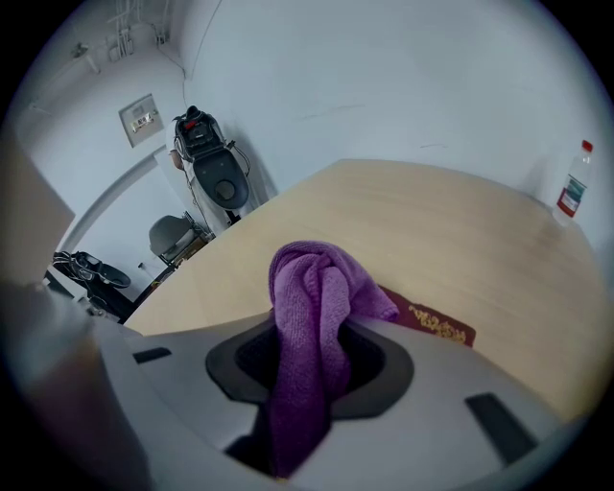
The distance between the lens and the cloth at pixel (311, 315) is 8.3 cm.
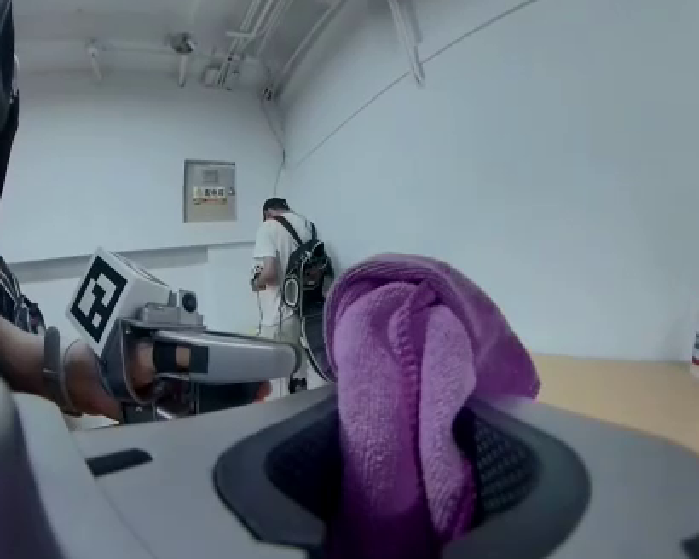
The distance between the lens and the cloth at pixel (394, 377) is 8.6 cm.
